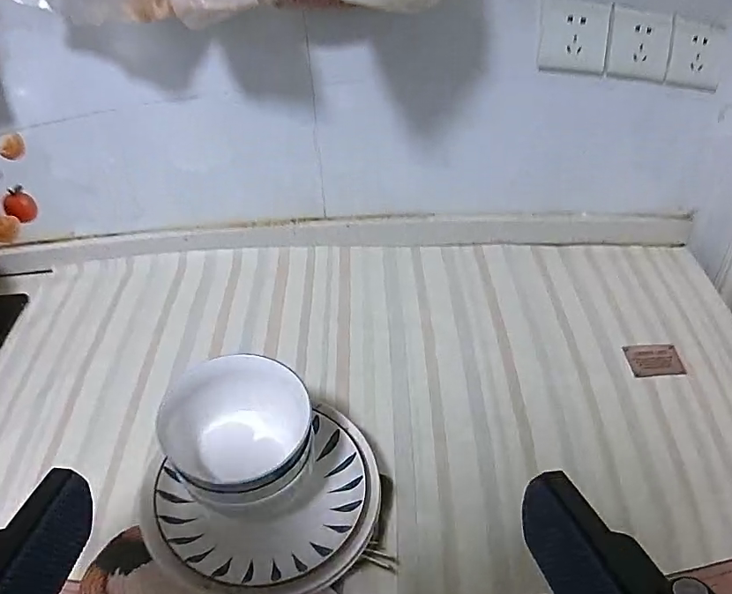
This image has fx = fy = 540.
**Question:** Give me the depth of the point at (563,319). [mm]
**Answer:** I'd estimate 619 mm.

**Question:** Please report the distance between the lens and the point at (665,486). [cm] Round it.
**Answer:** Somewhere near 44 cm.

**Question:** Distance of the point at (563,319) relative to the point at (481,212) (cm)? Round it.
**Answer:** Around 18 cm.

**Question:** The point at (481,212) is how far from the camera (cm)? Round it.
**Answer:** Somewhere near 71 cm.

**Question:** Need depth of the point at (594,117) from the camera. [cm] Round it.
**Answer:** The point at (594,117) sits about 61 cm away.

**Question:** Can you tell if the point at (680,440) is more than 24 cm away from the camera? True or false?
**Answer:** True.

